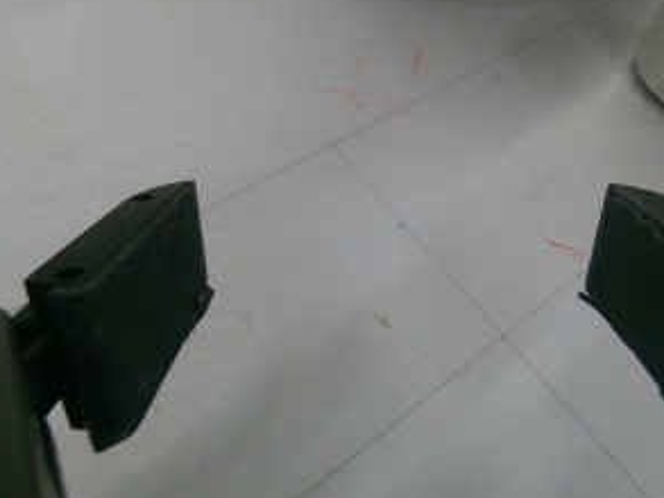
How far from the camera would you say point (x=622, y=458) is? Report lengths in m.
~0.132 m
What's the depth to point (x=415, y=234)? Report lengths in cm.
~16.8 cm
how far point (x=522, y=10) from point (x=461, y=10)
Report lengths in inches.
~1.2 in
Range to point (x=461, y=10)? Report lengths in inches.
~9.0 in
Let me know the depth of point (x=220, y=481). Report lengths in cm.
~12.9 cm
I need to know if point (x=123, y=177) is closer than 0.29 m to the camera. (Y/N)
Y
